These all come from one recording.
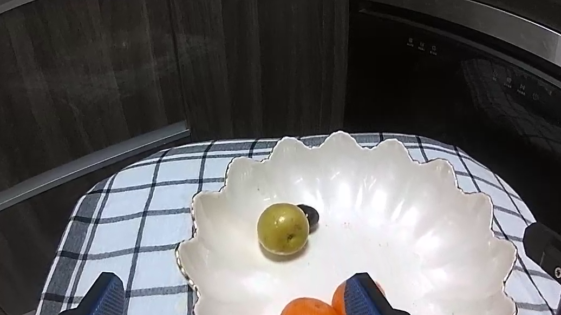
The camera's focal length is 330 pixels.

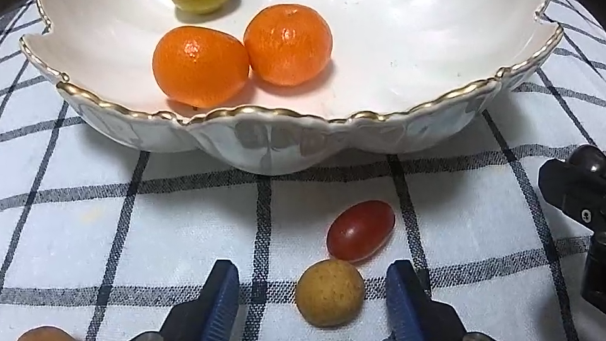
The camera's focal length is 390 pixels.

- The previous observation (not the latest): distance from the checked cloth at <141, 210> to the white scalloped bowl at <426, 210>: 0.320 metres
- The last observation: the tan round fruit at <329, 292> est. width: 0.023 metres
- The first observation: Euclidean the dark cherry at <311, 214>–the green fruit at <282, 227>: 0.049 metres
